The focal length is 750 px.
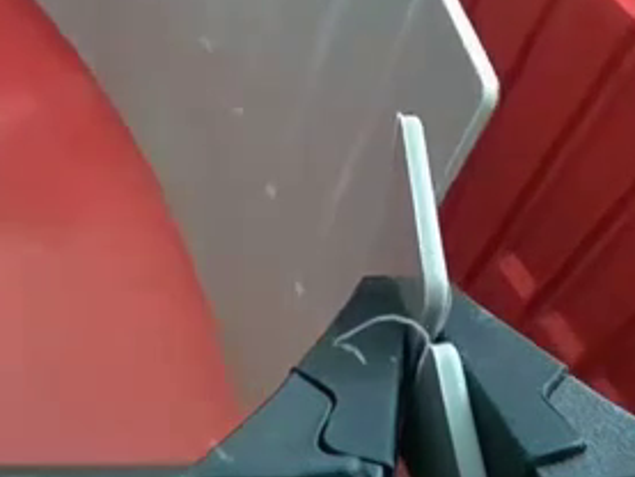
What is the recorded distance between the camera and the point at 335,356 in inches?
3.15

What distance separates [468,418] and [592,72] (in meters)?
0.19

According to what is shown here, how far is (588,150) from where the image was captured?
24.8cm

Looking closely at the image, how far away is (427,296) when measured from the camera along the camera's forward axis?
8.8 centimetres

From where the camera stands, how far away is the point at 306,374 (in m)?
0.08

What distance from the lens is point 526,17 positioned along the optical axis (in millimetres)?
248

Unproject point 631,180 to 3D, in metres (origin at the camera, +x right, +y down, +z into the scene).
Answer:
(0.101, -0.019, 0.236)

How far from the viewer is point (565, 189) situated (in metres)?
0.26

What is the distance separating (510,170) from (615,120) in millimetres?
55

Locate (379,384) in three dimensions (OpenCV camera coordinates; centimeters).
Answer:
(0.6, 1.4, 7.3)

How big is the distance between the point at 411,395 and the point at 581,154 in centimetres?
18.6

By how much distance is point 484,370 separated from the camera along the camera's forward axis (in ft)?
0.25

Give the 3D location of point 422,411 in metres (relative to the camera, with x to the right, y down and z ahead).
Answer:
(0.012, 0.019, 0.085)

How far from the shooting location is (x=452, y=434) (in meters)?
0.07

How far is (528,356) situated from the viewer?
0.08m
